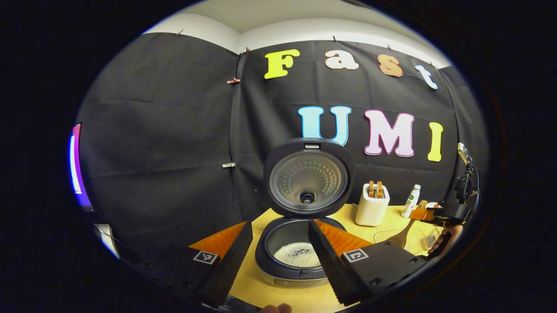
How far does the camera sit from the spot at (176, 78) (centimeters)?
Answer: 50
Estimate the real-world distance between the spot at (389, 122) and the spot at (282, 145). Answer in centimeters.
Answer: 75
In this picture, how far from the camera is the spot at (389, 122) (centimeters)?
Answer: 61
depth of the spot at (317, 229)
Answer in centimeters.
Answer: 12
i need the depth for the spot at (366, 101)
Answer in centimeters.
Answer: 65
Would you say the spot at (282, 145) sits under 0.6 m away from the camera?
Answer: Yes.
